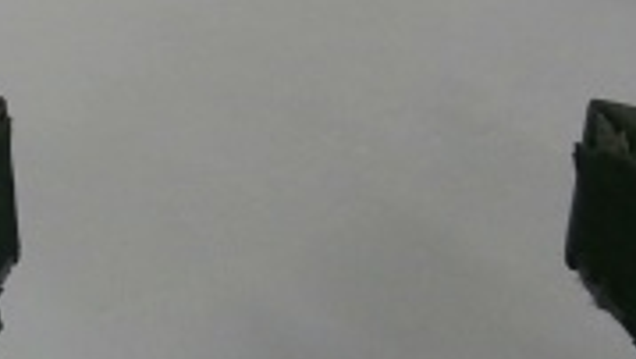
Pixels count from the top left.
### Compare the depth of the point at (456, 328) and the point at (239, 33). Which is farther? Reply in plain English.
The point at (239, 33) sits farther back.

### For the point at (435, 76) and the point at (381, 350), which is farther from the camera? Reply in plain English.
The point at (435, 76) lies farther out.

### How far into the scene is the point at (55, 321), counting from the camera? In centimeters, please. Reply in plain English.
It's 16.7 cm away.

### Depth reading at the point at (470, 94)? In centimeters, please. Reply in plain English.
Maybe 19.1 cm.

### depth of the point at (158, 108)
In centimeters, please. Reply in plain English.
Depth: 18.9 cm.

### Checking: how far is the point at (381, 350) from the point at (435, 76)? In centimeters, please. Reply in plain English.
Roughly 6.8 cm in a straight line.

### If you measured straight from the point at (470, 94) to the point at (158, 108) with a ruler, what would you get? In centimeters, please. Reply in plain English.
roughly 7.6 cm

